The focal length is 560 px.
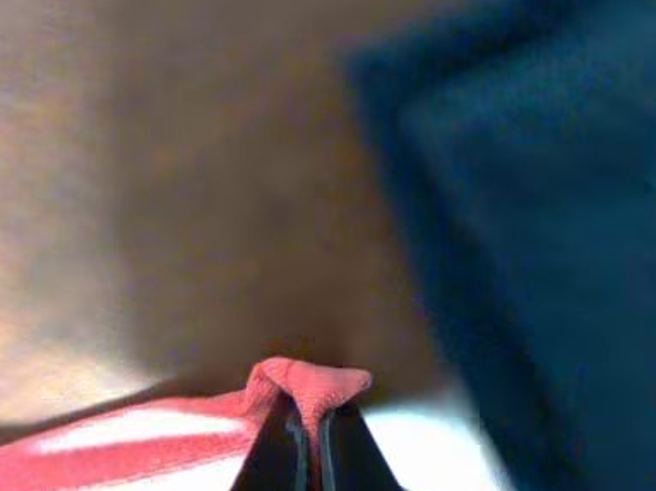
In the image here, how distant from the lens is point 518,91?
73 mm

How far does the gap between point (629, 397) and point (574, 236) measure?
26 millimetres

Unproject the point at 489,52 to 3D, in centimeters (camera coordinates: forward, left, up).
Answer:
(7.7, -2.2, 2.7)

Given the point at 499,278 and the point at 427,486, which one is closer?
the point at 499,278

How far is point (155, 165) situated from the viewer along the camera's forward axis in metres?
0.090

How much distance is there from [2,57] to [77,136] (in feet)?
0.055

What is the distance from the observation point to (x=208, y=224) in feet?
0.302

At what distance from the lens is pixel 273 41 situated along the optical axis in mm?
84

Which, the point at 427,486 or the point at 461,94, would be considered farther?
the point at 427,486

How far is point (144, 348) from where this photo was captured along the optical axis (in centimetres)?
9.9

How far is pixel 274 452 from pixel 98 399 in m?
0.047

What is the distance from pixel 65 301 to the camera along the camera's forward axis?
97 mm

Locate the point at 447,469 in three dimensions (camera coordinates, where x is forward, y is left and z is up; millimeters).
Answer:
(102, -22, -41)

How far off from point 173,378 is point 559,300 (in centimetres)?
6.6

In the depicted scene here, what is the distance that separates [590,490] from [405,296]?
0.040 metres

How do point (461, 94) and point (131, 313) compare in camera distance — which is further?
point (131, 313)

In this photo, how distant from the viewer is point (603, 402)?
0.082 metres

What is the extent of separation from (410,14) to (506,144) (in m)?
0.025

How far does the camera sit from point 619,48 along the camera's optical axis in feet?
0.236

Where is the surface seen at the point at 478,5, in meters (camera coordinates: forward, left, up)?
(0.081, -0.022, 0.035)

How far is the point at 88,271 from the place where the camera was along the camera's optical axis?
0.095m
